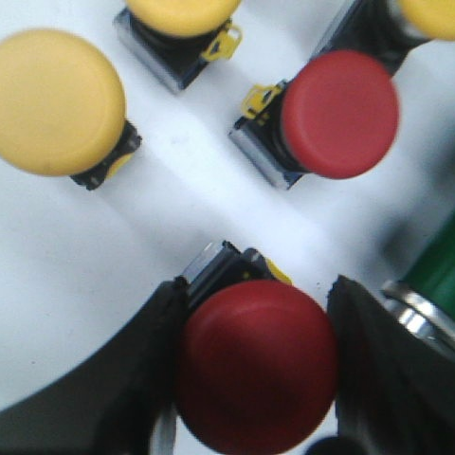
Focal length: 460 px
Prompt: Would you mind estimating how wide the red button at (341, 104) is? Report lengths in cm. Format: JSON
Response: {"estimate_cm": 3.6}

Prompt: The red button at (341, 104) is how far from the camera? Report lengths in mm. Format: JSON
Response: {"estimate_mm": 140}

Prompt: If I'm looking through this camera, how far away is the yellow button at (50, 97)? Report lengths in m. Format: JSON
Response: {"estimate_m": 0.123}

